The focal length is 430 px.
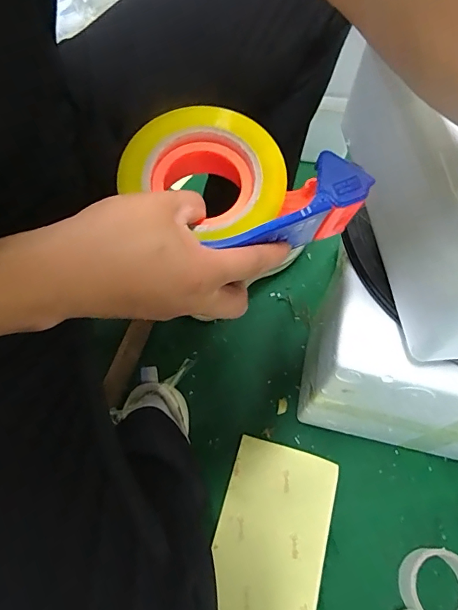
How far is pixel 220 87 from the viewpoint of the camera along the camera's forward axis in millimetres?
436

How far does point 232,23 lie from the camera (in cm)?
40.8

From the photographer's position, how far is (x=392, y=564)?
0.59 m

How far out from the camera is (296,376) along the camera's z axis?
705 mm

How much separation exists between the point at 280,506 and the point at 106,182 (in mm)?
510

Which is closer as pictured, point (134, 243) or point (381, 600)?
point (134, 243)

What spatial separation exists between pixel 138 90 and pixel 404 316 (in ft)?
1.17

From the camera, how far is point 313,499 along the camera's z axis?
2.032 feet

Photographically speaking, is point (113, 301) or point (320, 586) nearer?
point (113, 301)

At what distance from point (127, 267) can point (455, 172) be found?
26.7cm

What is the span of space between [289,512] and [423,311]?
375 millimetres

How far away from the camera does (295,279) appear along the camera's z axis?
784 millimetres

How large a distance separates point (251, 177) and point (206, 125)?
0.05m

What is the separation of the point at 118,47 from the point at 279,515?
614 millimetres

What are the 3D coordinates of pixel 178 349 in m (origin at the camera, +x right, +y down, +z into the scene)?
(-0.082, 0.073, 0.706)

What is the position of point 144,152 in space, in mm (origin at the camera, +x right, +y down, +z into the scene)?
(-61, -111, 305)

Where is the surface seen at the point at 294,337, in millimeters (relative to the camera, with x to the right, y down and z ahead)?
(114, 56, 739)

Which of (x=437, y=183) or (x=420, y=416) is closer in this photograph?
(x=437, y=183)

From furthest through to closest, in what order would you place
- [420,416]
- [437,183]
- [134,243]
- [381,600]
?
[381,600]
[420,416]
[437,183]
[134,243]

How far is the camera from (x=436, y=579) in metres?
0.58

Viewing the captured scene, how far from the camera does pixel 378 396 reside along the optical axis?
0.48 metres

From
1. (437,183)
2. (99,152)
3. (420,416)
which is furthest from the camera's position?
(420,416)

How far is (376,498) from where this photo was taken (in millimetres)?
620
